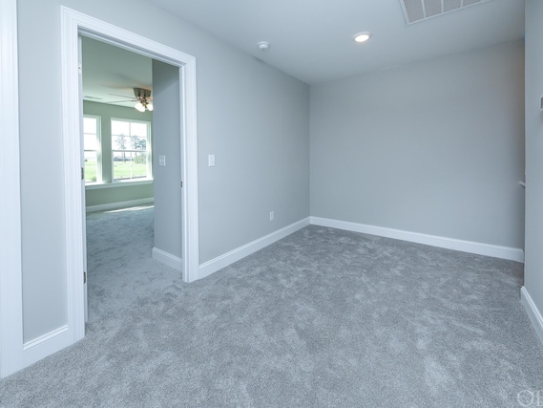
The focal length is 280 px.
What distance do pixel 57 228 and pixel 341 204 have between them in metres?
3.70

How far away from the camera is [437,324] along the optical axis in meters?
1.96

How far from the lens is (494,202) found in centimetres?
322

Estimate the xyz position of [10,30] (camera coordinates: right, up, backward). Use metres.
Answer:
(-1.36, 0.91, -1.49)

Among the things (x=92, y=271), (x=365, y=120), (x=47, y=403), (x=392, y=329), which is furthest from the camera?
(x=365, y=120)

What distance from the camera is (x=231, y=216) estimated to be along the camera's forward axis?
3201 millimetres

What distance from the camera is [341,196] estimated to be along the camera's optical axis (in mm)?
4499

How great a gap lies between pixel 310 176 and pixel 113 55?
3.31 metres

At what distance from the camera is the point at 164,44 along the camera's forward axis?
233 centimetres

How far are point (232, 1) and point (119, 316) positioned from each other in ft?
8.51

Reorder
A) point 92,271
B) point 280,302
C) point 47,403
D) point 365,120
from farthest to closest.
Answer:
1. point 365,120
2. point 92,271
3. point 280,302
4. point 47,403

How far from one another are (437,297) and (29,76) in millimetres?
3233

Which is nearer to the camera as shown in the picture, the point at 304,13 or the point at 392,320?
the point at 392,320

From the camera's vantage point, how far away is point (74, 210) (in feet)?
5.92

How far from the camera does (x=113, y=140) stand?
698cm

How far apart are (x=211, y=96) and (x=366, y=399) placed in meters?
2.72

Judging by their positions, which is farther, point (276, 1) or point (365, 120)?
point (365, 120)

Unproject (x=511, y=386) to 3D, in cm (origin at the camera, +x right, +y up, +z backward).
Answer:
(123, -93, -140)

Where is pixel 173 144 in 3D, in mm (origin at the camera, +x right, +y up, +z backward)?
(-1034, 625, -2970)

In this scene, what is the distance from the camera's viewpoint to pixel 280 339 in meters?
1.84

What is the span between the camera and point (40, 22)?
1.62 m

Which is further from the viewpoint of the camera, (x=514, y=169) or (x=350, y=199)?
(x=350, y=199)

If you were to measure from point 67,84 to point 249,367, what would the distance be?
2.00 meters
